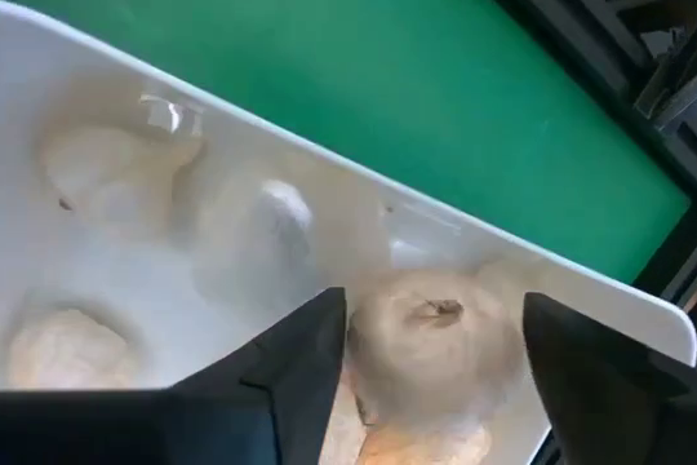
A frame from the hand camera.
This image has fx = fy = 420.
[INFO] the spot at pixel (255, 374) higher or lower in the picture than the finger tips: Lower.
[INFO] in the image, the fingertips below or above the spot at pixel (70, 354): Above.
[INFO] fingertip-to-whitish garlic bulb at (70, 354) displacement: 112 mm left, 24 mm down, 10 mm forward.
